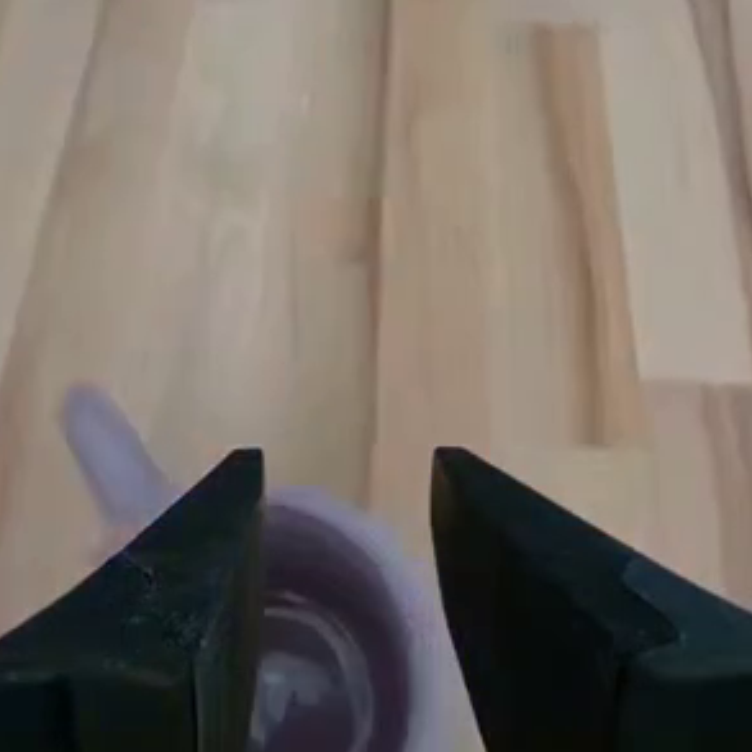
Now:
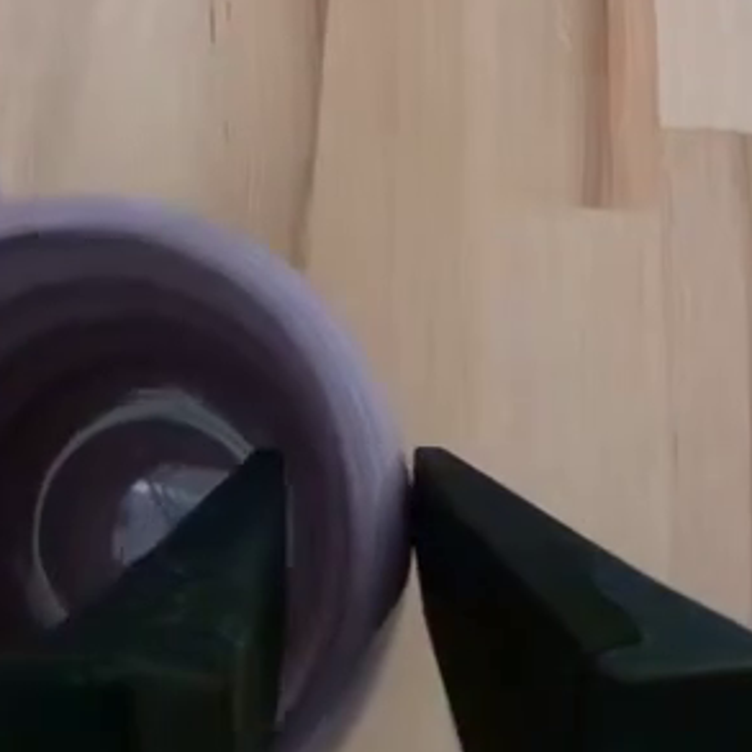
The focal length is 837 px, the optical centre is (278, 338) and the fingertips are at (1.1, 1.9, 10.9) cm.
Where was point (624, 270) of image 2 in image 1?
[620, 495]
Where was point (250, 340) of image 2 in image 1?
[337, 563]
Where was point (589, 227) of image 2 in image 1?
[590, 462]
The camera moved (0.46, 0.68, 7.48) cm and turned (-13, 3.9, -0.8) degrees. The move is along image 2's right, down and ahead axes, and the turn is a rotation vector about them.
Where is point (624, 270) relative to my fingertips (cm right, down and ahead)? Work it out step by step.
In image 1: (620, 495)
Lens distortion: small
Without the rotation = (620, 495) rotated by (13, -3.9, 0.8) degrees = (549, 306)
Disparity in x = 549 - 624 = -75 px
Pixels from centre = 549 - 278 = 271 px
Depth = (focal length * move right - pixels from centre * move ahead) / disparity = (837 * 0.46 - 271 * 7.48) / (-75) = (385.02 - 2027.08) / (-75) = -1642.06 / (-75) = 21.9 cm
Right of the camera = (x - centre x) * depth / focal length = (624 - 278) * 21.9 / 837 = 9.1 cm
Down from the camera = (y - centre y) * depth / focal length = (270 - 338) * 21.9 / 837 = -1.8 cm
Offset = (right, down, depth) - fingertips = (9.1, -1.8, 21.9) - (1.1, 1.9, 10.9) = (8.0, -3.7, 11.0) cm
Between the fingers? no
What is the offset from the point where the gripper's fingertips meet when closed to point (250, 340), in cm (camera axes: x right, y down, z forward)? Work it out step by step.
In image 1: (337, 563)
Lens distortion: small
Without the rotation = (337, 563) rotated by (13, -3.9, 0.8) degrees = (277, 368)
Disparity in y = 368 - 340 = 28 px
Pixels from centre = 368 - 338 = 30 px
Depth = (focal length * move down - pixels from centre * move ahead) / disparity = (837 * 0.68 - 30 * 7.48) / 28 = (569.16 - 224.4) / 28 = 344.76 / 28 = 12.3 cm
Right of the camera = (x - centre x) * depth / focal length = (250 - 278) * 12.3 / 837 = -0.4 cm
Down from the camera = (y - centre y) * depth / focal length = (340 - 338) * 12.3 / 837 = 0.0 cm
Offset = (right, down, depth) - fingertips = (-0.4, 0.0, 12.3) - (1.1, 1.9, 10.9) = (-1.5, -1.9, 1.4) cm
Between the fingers? no
